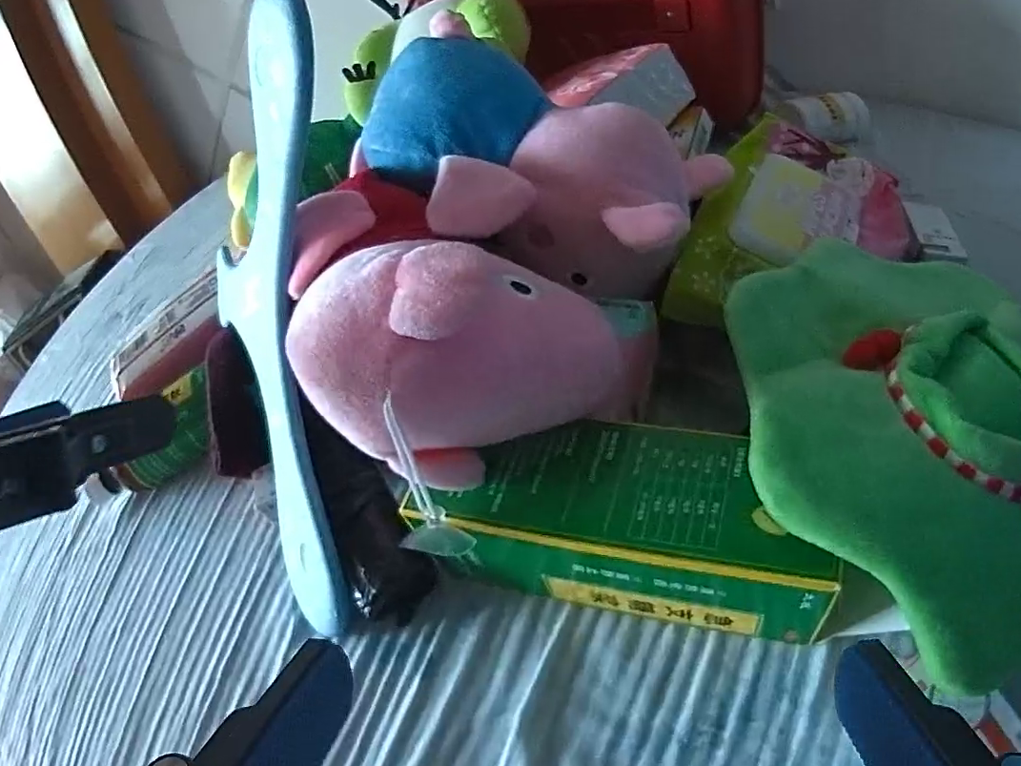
Width across the pigs at <492, 337>, please. Measure in millimetres. Reply in plain English. The span of the pigs at <492, 337> from edge to edge is 73 mm.
How far is the pigs at <492, 337> from the green plush at <940, 432> (millimetres)? Reply in plain English. Measured in 3D, the distance from the pigs at <492, 337> to the green plush at <940, 432> is 148 mm.
Checking: how far is the green box at <635, 527> from my camera right now (millimetres)? Reply in plain English. From the lens, the green box at <635, 527> is about 184 mm away.
